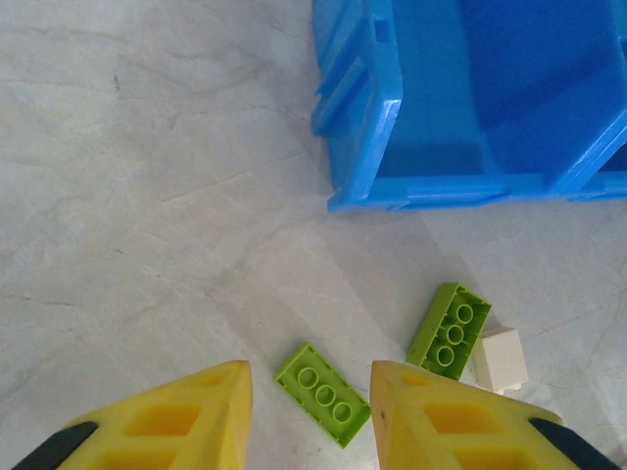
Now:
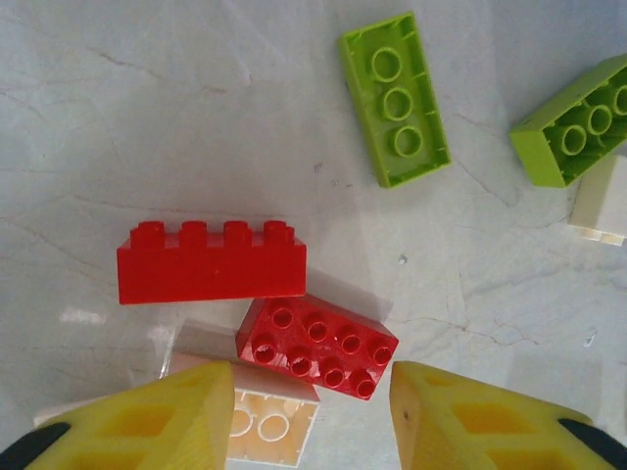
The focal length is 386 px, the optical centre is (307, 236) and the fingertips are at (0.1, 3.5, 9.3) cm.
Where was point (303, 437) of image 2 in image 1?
out of view
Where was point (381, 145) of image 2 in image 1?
[327, 423]
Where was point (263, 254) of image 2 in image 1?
out of view
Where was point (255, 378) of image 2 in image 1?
out of view
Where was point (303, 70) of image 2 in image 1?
[260, 399]
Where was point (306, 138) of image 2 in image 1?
[279, 437]
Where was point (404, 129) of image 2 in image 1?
[336, 407]
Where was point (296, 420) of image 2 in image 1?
out of view
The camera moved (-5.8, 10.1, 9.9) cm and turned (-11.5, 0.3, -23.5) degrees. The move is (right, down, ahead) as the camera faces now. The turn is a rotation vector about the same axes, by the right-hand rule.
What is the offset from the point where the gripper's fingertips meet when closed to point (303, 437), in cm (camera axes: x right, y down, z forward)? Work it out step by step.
Same point in image 1: out of view, so can't triangulate
Depth by eye ≈ 16.3 cm
Right of the camera = (x − centre x) × depth / focal length = (303 − 307) × 16.3 / 386 = -0.2 cm
Down from the camera = (y − centre y) × depth / focal length = (437 − 236) × 16.3 / 386 = 8.5 cm
From the fingertips = (right, down, depth) − fingertips = (-0.2, 8.5, 16.3) − (0.1, 3.5, 9.3) = (-0.3, 5.0, 7.0) cm
Between the fingers? no
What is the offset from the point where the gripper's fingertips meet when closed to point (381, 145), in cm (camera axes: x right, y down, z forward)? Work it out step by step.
Same point in image 1: (327, 423)
Lens distortion: small
With the camera's turn undone = (327, 423) rotated by (11.5, -0.3, 23.5) degrees = (268, 329)
Parallax in y = 329 − 145 = 184 px
Pixels from centre = 329 − 236 = 93 px
Depth = (focal length × move down − pixels from centre × move ahead) / parallax = (386 × 10.1 − 93 × 9.9) / 184 = (3898.6 − 920.7) / 184 = 2977.9 / 184 = 16.2 cm
Right of the camera = (x − centre x) × depth / focal length = (381 − 307) × 16.2 / 386 = 3.1 cm
Down from the camera = (y − centre y) × depth / focal length = (145 − 236) × 16.2 / 386 = -3.8 cm
From the fingertips = (right, down, depth) − fingertips = (3.1, -3.8, 16.2) − (0.1, 3.5, 9.3) = (3.0, -7.3, 6.9) cm
Between the fingers? no
